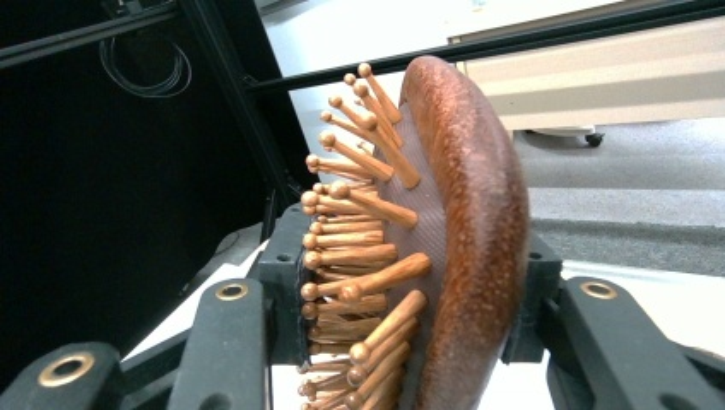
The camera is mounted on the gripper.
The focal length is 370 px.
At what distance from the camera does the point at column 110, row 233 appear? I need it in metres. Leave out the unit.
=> 1.196
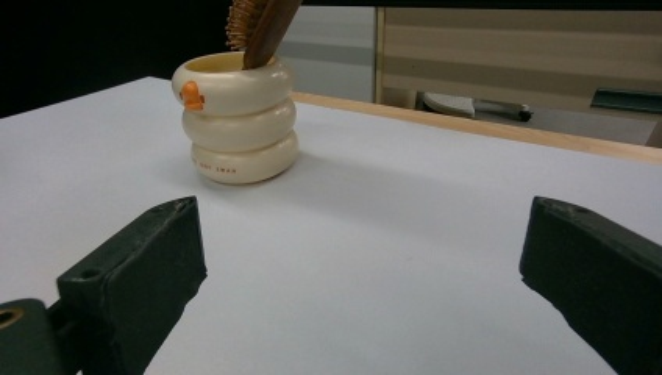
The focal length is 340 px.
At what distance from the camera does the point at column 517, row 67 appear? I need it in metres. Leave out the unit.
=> 1.225
